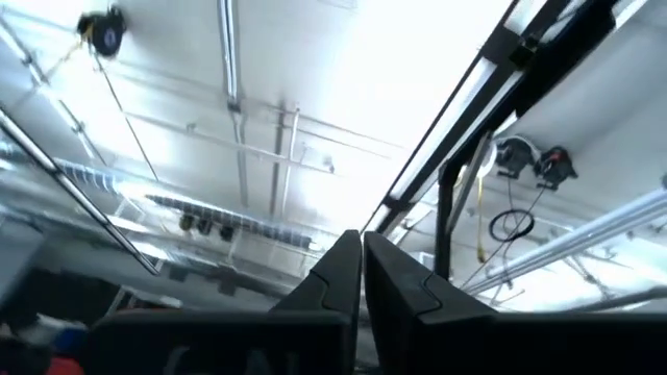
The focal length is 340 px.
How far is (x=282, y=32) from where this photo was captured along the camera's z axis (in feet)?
6.957

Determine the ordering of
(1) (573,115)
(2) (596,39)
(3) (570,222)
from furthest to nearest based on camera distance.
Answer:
(3) (570,222) > (1) (573,115) > (2) (596,39)

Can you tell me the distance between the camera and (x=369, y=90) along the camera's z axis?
2313mm

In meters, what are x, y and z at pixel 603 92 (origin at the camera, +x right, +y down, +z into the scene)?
(1.566, -0.575, 1.951)

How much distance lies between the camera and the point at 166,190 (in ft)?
12.540

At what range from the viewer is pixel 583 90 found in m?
1.980

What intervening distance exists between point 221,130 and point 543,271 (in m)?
3.560

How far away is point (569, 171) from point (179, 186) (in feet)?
12.370

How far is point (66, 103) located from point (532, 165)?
13.666 feet

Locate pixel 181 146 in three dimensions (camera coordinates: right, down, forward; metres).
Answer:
(-1.543, -0.441, 3.361)

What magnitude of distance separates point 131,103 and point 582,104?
3.520 m

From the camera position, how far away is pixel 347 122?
8.567 feet

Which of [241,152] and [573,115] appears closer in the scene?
[573,115]

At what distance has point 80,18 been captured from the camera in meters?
2.306

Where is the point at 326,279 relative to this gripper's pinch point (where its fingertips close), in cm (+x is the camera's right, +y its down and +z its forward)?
(-1.2, 0.0, -3.8)

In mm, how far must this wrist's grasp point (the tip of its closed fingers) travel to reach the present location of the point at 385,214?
2333

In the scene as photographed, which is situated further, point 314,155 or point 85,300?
point 85,300

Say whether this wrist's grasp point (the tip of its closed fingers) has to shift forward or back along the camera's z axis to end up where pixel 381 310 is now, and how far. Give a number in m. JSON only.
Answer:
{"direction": "back", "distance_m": 0.024}

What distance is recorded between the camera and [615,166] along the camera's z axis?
232.6cm

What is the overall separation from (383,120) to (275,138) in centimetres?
99.1

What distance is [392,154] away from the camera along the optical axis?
274.3 cm

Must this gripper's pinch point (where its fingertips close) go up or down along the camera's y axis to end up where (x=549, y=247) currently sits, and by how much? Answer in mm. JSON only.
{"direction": "down", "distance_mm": 465}

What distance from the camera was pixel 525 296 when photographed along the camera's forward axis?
3.848 meters

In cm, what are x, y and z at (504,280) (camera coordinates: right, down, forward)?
(166.5, 89.1, 330.9)

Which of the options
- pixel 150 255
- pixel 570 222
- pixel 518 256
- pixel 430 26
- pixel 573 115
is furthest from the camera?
pixel 150 255

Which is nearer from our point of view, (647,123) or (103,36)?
(647,123)

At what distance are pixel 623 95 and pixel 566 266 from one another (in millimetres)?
2094
